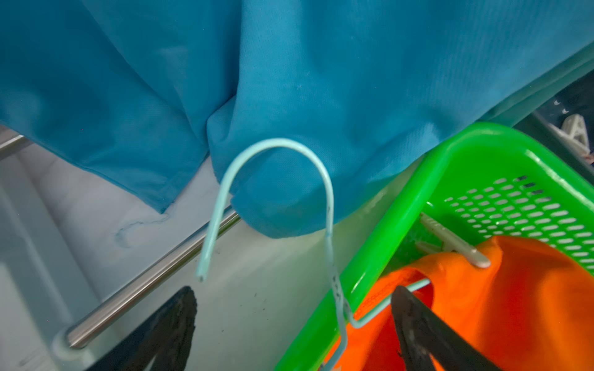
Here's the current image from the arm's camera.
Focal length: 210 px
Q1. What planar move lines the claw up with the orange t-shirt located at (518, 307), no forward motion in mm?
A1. Right by 170 mm / down by 63 mm

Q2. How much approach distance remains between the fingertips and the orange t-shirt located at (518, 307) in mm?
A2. ~37 mm

